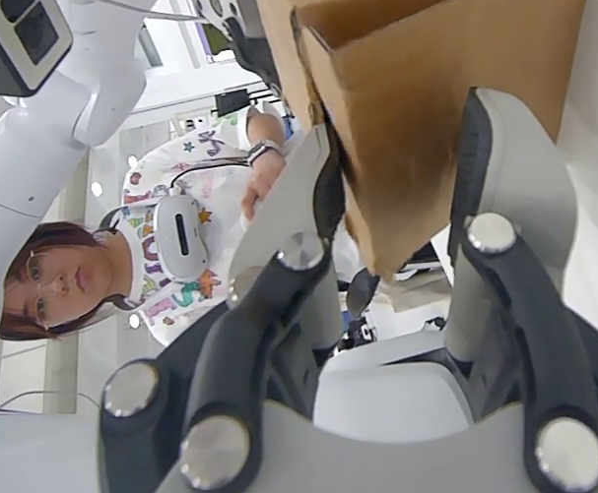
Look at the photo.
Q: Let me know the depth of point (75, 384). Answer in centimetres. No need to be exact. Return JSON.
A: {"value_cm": 478}
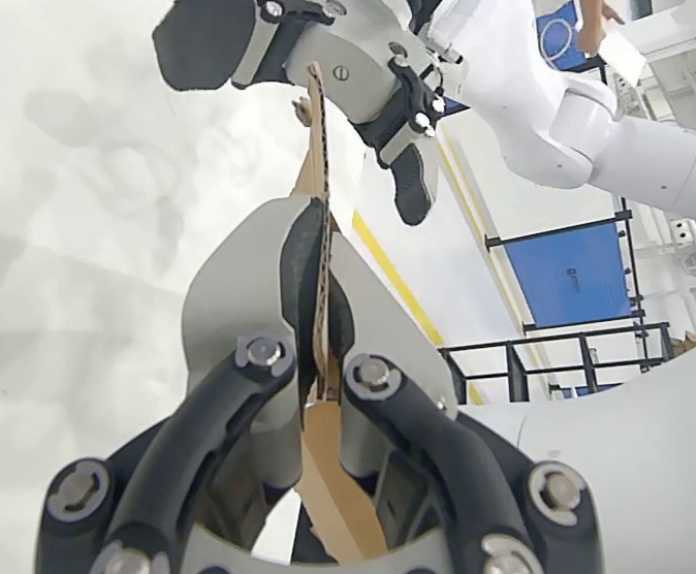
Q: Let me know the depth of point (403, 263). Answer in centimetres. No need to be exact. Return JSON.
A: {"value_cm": 255}
